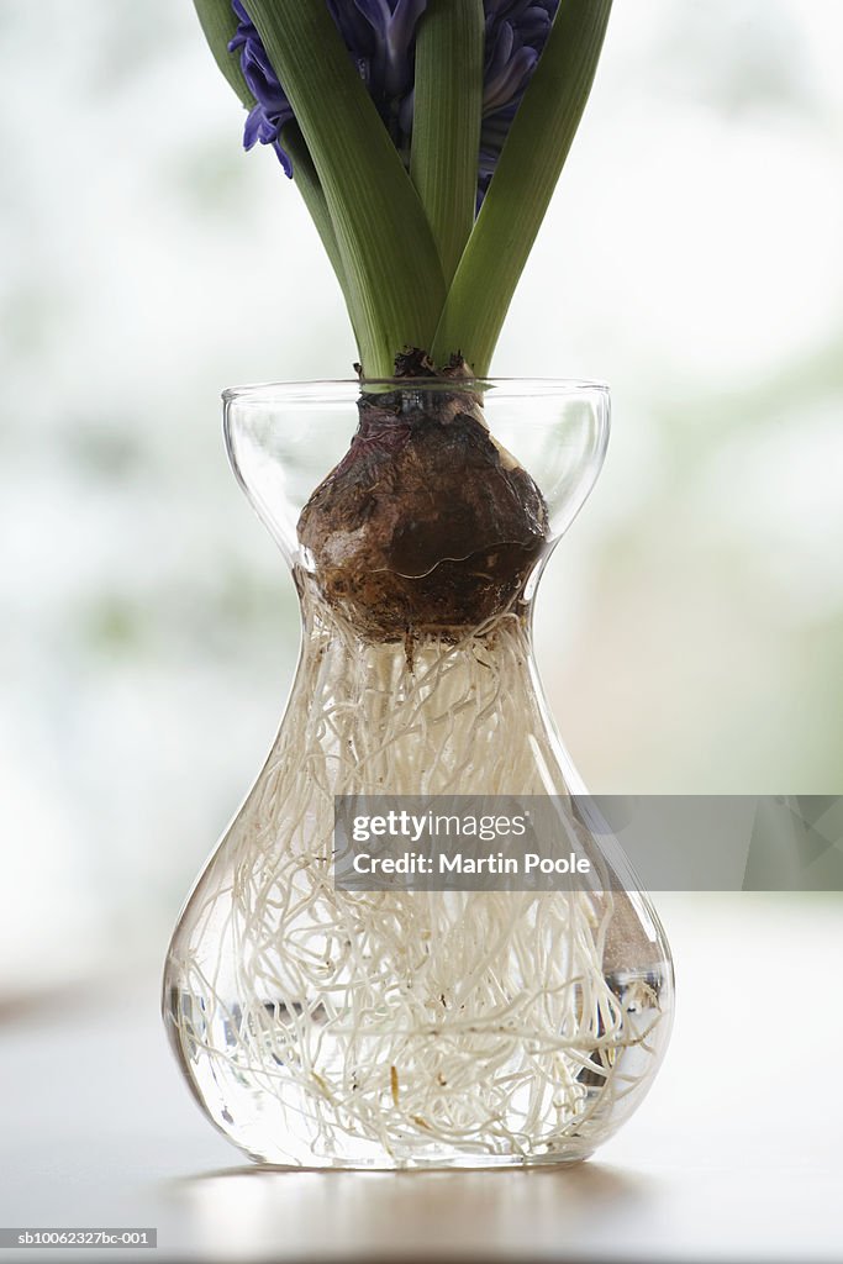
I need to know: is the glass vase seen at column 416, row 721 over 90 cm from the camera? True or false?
false
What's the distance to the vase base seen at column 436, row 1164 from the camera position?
Roughly 42.6 cm from the viewpoint.
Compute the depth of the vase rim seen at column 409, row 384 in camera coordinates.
About 42.8 cm from the camera.
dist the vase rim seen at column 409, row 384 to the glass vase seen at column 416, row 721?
That's roughly 6.6 cm.
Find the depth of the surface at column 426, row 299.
Its depth is about 43.9 cm.
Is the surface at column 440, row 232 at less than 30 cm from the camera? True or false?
false
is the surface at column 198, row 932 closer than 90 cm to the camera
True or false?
true
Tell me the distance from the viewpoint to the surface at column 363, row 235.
Roughly 43.8 cm from the viewpoint.
